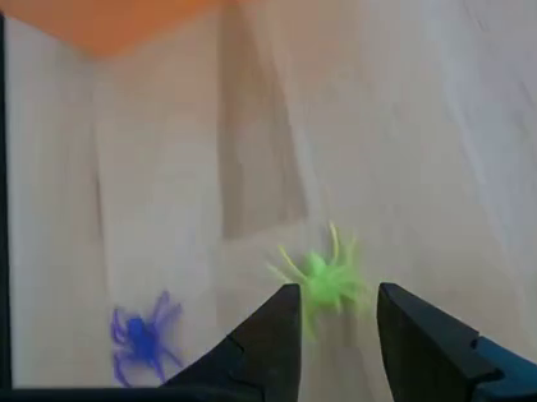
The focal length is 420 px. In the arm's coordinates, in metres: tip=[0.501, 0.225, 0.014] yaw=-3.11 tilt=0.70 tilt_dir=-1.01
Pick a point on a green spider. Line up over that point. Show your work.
Green spider: pixel (330, 282)
Spot straight below the gripper: (361, 302)
Offset right in the picture ~ -0.010 m
Offset up in the picture ~ 0.005 m
Picture right, in the arm's axes = (cos(yaw), sin(yaw)) = (cos(-3.11), sin(-3.11)) = (-1.000, -0.032)
Picture up, in the arm's axes = (-sin(yaw), cos(yaw)) = (0.032, -1.000)
Move = offset right * picture right + offset up * picture up = -0.010 * (-1.000, -0.032) + 0.005 * (0.032, -1.000) = (0.010, -0.005) m
New position = tip + move = (0.501, 0.225) + (0.010, -0.005) = (0.511, 0.220) m
Distance to move = sqrt(0.010**2 + (-0.005)**2) = 0.011 m
Lined up already (within 0.02 m)? 0.011 < 0.02, so yes
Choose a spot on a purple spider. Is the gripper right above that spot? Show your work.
Purple spider: pixel (140, 337)
Spot straight below the gripper: (361, 302)
Offset right in the picture ~ -0.080 m
Offset up in the picture ~ -0.011 m
Picture right, in the arm's axes = (cos(yaw), sin(yaw)) = (cos(-3.11), sin(-3.11)) = (-1.000, -0.032)
Picture up, in the arm's axes = (-sin(yaw), cos(yaw)) = (0.032, -1.000)
Move = offset right * picture right + offset up * picture up = -0.080 * (-1.000, -0.032) + (-0.011) * (0.032, -1.000) = (0.080, 0.014) m
New position = tip + move = (0.501, 0.225) + (0.080, 0.014) = (0.581, 0.239) m
Distance to move = sqrt(0.080**2 + 0.014**2) = 0.081 m
Lined up (within 0.02 m)? 0.081 >= 0.02, so no
